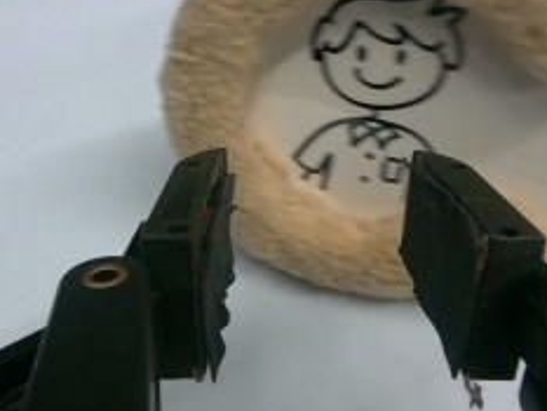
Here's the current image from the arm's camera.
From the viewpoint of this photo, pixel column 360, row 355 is 171 mm away.
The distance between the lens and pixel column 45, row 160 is 218 mm.
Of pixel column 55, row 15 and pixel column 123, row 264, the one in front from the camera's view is pixel column 123, row 264.
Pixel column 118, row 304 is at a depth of 66 mm.
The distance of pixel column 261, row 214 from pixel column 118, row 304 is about 97 mm.
